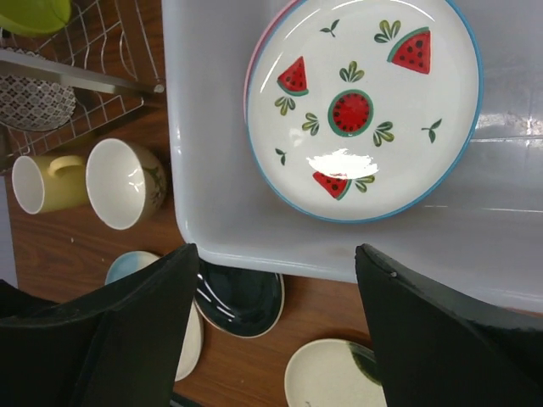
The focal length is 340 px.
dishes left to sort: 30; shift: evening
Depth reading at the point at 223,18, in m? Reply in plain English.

I'd estimate 0.305 m.

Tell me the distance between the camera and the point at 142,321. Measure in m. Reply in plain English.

0.090 m, roughly.

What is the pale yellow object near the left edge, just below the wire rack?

It is a pale yellow mug with a handle, lying on its side.

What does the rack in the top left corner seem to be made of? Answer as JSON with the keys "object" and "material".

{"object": "rack", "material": "metal wire"}

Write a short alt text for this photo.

A gripper's view of a pale plastic tub holding a patterned plate, with mugs, other dishes and a wire rack on a brown wooden surface.

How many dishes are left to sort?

30 dishes

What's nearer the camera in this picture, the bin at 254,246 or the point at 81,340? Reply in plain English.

The point at 81,340, it seems.

